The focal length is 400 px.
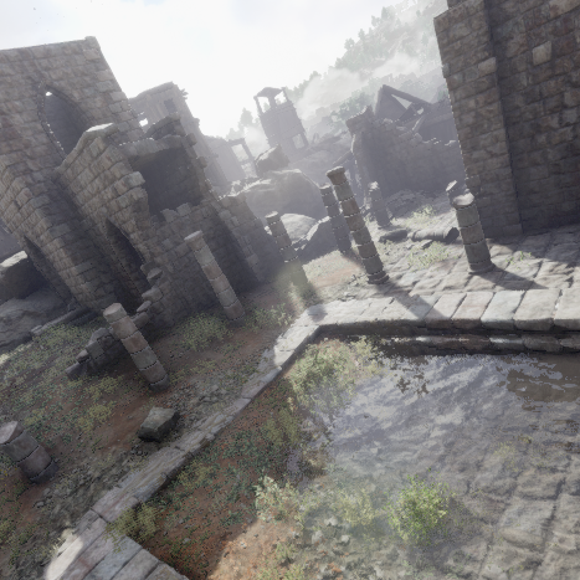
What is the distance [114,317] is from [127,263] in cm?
666

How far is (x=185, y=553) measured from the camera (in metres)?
6.26

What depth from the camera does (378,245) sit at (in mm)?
17403

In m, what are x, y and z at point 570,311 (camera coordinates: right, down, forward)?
(5.41, 0.42, 7.36)

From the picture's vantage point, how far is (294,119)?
5490cm

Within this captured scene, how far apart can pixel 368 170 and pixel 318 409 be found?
1898 centimetres

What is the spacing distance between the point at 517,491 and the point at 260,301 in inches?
435

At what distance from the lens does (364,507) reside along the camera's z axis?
227 inches

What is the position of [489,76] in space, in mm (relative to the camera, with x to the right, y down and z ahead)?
(5449, -5713, 11168)

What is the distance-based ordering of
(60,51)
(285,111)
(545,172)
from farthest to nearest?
1. (285,111)
2. (60,51)
3. (545,172)

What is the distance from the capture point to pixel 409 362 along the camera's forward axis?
9.06 meters

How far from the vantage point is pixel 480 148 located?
39.8 ft

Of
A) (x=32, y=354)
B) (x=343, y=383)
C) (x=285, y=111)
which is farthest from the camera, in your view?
(x=285, y=111)

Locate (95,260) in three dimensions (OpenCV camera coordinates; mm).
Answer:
(-8387, -1177, 17930)

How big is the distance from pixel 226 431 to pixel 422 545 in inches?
206

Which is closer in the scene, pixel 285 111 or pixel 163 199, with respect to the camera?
pixel 163 199

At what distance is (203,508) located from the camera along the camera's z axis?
711cm

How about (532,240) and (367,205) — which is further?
(367,205)

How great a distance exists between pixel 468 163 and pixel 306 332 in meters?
7.29

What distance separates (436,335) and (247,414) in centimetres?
495

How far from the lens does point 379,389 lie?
339 inches

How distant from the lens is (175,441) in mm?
9141

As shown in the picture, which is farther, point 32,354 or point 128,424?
point 32,354
